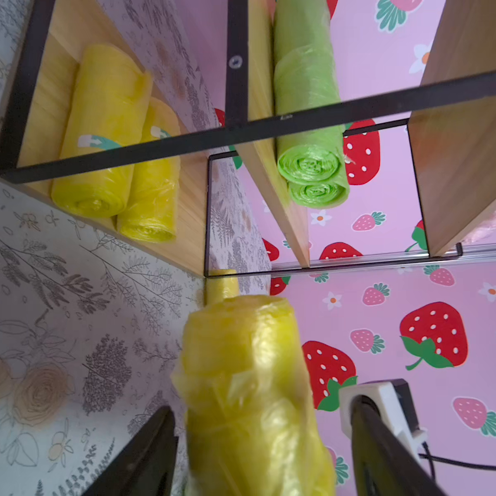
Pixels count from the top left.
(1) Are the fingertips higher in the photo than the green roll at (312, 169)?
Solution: No.
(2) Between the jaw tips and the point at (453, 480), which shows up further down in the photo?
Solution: The point at (453, 480) is further down in the photo.
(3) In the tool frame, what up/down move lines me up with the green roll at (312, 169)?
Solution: Move 4.9 cm up.
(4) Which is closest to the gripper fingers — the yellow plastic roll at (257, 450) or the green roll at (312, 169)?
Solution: It's the yellow plastic roll that's closer.
